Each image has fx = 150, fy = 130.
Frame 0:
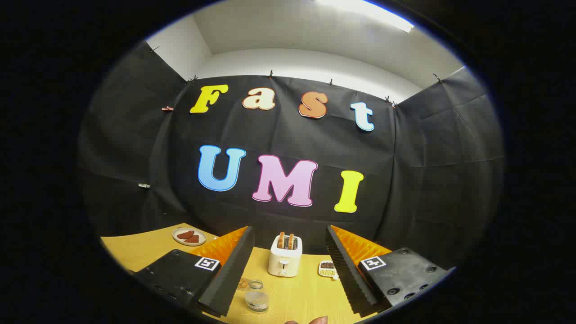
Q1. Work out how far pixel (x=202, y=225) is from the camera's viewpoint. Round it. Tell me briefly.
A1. Looking through the camera, pixel (x=202, y=225) is about 77 cm away.

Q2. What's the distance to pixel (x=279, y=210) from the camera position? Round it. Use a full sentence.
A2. Relative to the camera, pixel (x=279, y=210) sits at a depth of 78 cm.

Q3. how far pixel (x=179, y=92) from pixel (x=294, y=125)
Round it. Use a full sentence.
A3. A string stretched from pixel (x=179, y=92) to pixel (x=294, y=125) would measure 116 cm.

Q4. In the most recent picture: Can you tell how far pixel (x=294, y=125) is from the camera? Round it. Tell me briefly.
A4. Measured from the camera, pixel (x=294, y=125) is 88 cm away.

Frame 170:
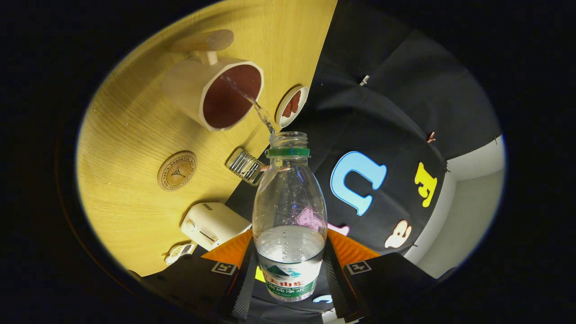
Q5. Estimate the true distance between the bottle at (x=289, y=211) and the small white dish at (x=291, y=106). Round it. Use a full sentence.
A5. The 3D distance between the bottle at (x=289, y=211) and the small white dish at (x=291, y=106) comes to 54 cm.

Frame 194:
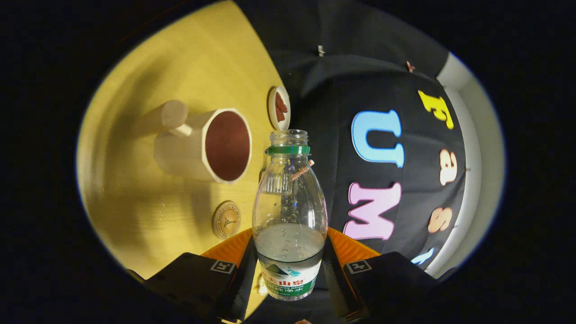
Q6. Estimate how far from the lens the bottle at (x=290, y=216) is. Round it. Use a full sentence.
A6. From the viewpoint of this photo, the bottle at (x=290, y=216) is 10 cm away.

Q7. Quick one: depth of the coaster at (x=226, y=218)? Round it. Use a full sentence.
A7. From the lens, the coaster at (x=226, y=218) is about 23 cm away.

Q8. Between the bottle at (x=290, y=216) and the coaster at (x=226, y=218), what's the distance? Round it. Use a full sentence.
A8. The distance from the bottle at (x=290, y=216) to the coaster at (x=226, y=218) is 19 cm.

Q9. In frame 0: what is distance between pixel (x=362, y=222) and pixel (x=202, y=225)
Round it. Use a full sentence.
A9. A straight line from pixel (x=362, y=222) to pixel (x=202, y=225) would be 104 cm long.

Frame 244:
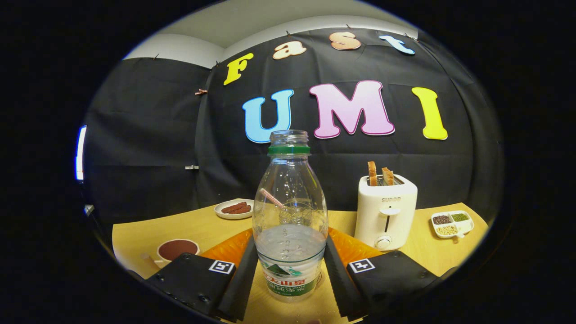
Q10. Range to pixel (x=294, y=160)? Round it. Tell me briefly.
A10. Pixel (x=294, y=160) has a depth from the camera of 10 cm.

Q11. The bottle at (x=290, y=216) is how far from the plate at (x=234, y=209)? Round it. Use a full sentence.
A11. Measured point to point, the plate at (x=234, y=209) and the bottle at (x=290, y=216) are 53 cm apart.

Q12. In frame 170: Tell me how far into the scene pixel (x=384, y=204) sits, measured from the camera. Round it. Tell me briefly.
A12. Looking through the camera, pixel (x=384, y=204) is about 68 cm away.

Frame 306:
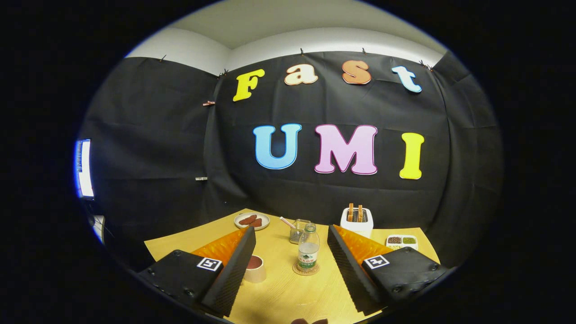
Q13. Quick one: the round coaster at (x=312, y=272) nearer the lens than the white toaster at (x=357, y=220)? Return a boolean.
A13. true

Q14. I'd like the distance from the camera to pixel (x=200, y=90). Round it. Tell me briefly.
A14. The range from the camera to pixel (x=200, y=90) is 93 cm.

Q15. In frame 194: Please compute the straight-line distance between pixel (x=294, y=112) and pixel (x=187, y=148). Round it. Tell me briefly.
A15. The distance from pixel (x=294, y=112) to pixel (x=187, y=148) is 73 cm.

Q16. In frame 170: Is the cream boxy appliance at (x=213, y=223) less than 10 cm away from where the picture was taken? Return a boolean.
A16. false

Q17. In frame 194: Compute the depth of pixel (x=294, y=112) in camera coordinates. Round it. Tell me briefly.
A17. Pixel (x=294, y=112) sits 74 cm from the camera.

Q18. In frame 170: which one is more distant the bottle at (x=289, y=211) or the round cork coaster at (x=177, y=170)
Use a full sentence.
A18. Depth comparison of the bottle at (x=289, y=211) and the round cork coaster at (x=177, y=170): the farther is the round cork coaster.

